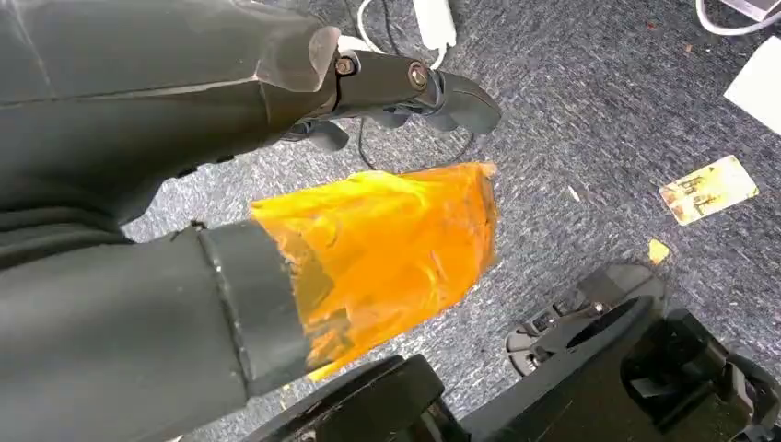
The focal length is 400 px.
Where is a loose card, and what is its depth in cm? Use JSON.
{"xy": [709, 189], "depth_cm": 48.6}
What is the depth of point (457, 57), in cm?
66.5
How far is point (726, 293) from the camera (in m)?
0.481
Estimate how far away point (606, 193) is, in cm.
54.9
